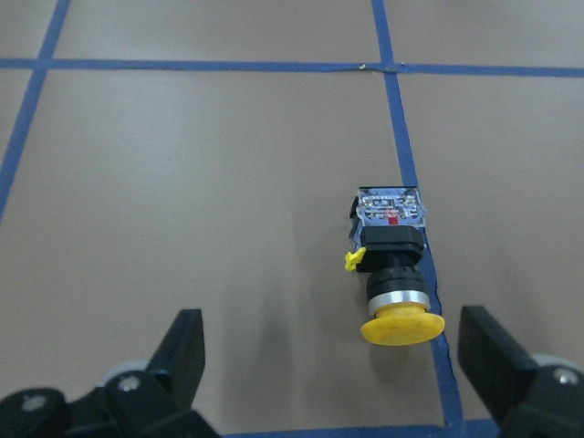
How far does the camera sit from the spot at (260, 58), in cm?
30.7
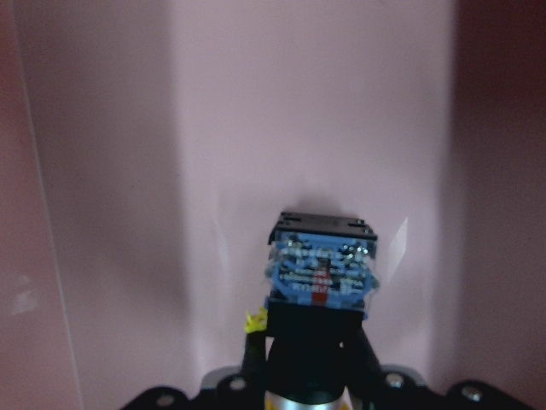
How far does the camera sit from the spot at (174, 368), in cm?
17.6
